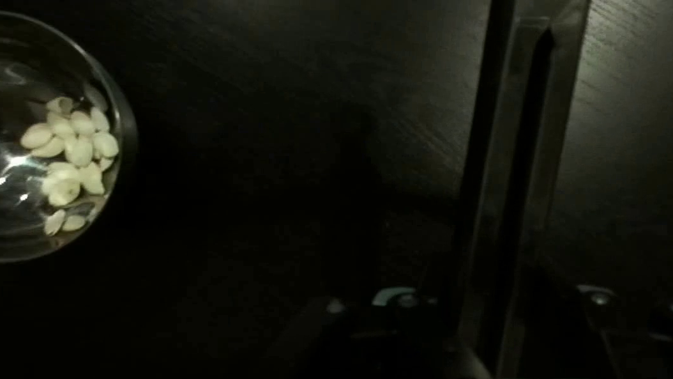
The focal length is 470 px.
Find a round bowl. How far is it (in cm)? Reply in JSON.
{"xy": [9, 211], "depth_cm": 27.2}
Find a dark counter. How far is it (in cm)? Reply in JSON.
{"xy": [270, 96], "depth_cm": 29.1}
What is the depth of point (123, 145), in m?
0.248
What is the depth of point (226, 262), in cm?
30.3
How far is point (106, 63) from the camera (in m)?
0.289
